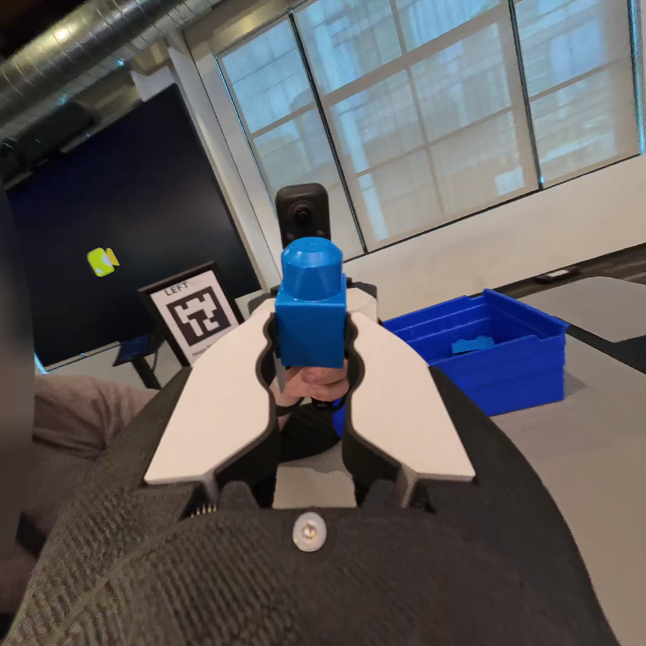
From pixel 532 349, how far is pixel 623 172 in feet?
10.665

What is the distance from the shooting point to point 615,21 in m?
2.239

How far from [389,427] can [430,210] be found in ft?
10.004

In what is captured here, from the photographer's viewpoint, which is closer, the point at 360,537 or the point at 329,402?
the point at 360,537

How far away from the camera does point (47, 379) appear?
1.146 ft

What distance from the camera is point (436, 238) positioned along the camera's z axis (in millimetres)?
2737

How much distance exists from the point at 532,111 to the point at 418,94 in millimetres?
923

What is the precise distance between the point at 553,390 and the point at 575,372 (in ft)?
0.255

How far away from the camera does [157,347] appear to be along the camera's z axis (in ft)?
5.418

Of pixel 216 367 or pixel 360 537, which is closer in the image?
pixel 360 537

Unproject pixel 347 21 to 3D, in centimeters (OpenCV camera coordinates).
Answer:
(18.9, -243.3, 240.6)

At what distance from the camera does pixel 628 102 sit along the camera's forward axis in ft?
7.744

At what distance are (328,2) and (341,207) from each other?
151.7cm

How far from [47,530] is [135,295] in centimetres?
158.0

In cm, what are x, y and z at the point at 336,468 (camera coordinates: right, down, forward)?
(1.7, 19.7, 38.7)

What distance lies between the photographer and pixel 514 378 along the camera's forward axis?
35.1cm

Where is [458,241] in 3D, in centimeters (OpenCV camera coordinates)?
(123.5, -74.8, 271.8)

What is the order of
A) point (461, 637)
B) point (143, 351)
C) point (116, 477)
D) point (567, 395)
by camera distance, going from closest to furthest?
point (461, 637)
point (116, 477)
point (567, 395)
point (143, 351)

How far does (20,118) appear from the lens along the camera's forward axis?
2.219 m

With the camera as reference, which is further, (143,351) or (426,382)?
(143,351)

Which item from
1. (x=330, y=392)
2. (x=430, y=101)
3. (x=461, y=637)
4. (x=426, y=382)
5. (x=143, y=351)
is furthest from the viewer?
(x=430, y=101)

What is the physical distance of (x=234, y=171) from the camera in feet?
8.702

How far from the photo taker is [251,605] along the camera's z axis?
1.60 inches
